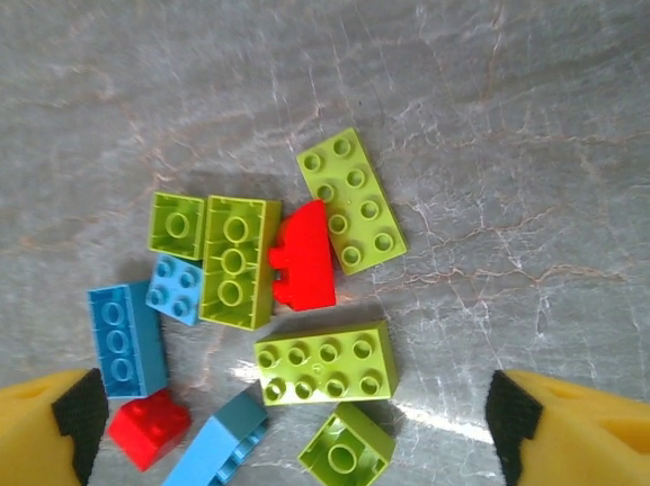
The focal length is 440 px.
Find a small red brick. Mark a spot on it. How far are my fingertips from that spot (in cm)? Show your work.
Where the fingertips would meet: at (295, 390), depth ≈ 9.3 cm
Small red brick: at (151, 424), depth ≈ 23.6 cm
Ahead = object depth - fingertip depth = 23.6 - 9.3 = 14.3 cm
Right of the fingertips ≈ -7.7 cm
Down from the fingertips ≈ 7.3 cm
Straight-line distance = √(ahead² + right² + down²) = √(14.3² + (-7.7)² + 7.3²) = 17.8 cm
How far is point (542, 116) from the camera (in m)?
0.184
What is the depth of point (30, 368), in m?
0.310
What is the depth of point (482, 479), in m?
0.196
